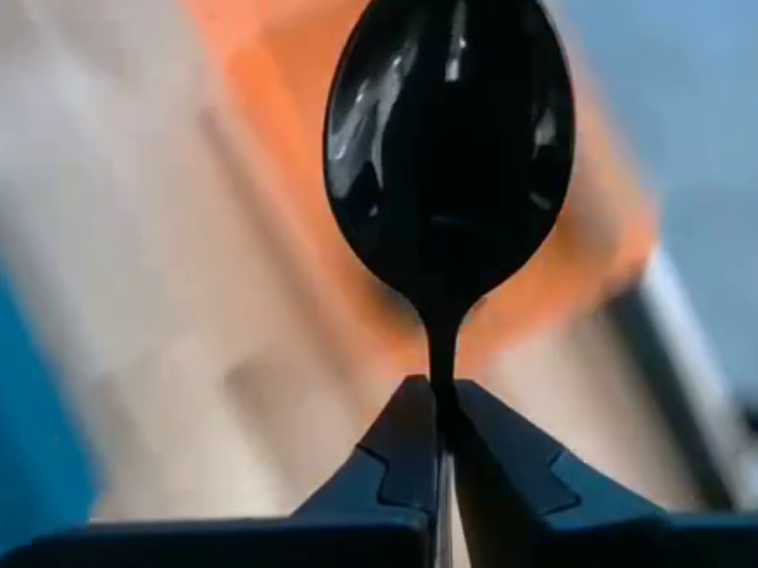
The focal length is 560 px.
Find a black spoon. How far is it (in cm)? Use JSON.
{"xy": [451, 157], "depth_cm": 9.3}
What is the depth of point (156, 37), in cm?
25.2
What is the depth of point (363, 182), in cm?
9.4
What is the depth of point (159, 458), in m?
0.25
